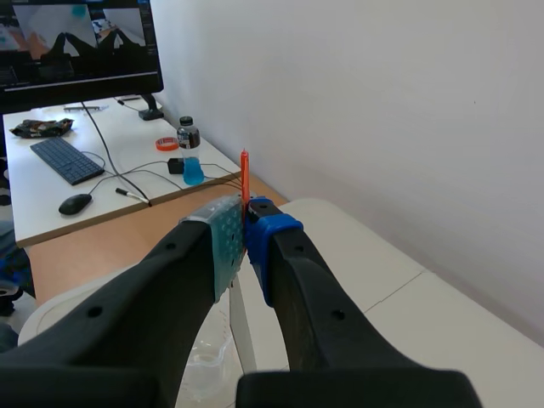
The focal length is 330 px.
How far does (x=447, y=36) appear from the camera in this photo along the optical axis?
544 millimetres

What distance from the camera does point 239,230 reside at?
125mm

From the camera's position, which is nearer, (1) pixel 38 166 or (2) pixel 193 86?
(1) pixel 38 166

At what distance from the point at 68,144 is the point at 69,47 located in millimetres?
365

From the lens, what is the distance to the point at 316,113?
0.849m

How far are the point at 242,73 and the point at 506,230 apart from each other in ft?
2.760

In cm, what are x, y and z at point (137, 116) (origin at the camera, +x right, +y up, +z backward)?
(-68.1, 42.2, -161.7)

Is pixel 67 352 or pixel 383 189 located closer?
pixel 67 352

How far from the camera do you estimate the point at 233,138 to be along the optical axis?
4.094 ft

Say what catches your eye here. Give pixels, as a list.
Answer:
- handle (245, 175)

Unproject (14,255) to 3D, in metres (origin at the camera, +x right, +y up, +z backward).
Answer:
(-0.872, -0.177, -1.089)

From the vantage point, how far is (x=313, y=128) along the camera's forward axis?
88.0 cm

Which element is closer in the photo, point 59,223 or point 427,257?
point 427,257

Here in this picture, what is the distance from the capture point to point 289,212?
672 millimetres

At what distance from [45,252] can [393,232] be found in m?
0.880

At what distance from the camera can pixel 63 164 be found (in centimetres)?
119.1

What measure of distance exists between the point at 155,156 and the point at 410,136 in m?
0.959

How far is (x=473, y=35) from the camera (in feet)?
1.686
